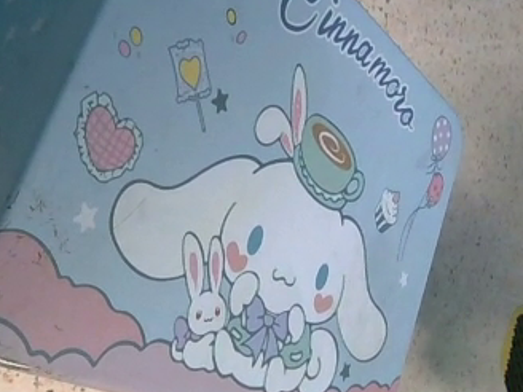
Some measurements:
| gripper tip distance to the tin at (203, 185) | 6.3 centimeters |
